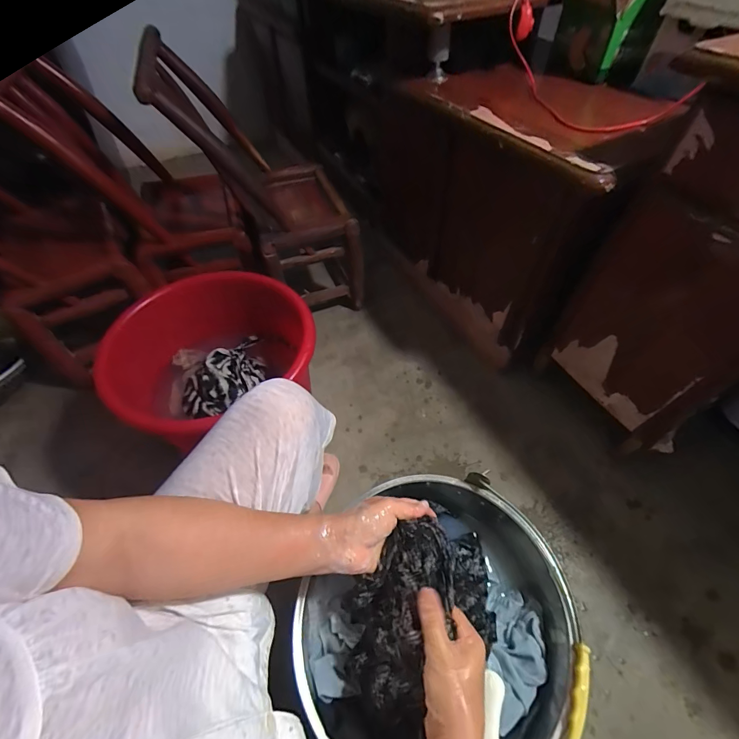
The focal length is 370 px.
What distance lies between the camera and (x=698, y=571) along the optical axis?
0.698 meters

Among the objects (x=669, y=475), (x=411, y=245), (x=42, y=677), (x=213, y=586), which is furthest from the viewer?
(x=411, y=245)

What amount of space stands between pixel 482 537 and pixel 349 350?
63.1 centimetres

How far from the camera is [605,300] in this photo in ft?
2.360

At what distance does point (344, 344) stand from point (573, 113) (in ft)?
2.511

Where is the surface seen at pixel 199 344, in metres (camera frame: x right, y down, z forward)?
(-0.364, -0.054, 0.785)

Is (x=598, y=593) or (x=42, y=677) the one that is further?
(x=598, y=593)

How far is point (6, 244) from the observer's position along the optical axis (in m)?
0.822

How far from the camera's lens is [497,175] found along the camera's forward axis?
73.4 centimetres

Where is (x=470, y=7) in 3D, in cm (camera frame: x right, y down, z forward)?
(18.9, -67.6, 68.4)

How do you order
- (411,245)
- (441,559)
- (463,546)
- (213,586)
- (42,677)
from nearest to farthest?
(42,677)
(213,586)
(441,559)
(463,546)
(411,245)

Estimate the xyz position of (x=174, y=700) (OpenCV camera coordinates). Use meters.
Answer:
(-0.152, 0.258, 0.285)

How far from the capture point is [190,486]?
395mm

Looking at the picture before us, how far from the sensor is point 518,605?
480 millimetres

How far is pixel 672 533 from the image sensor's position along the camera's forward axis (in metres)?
0.730

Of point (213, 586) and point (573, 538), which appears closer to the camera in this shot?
point (213, 586)

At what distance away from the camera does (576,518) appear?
766 millimetres

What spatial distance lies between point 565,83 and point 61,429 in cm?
148.6

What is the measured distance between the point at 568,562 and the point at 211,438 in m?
0.710

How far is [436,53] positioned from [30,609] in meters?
1.053

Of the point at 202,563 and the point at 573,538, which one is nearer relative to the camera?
the point at 202,563

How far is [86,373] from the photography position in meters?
0.929

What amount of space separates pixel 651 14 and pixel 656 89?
13.3 centimetres
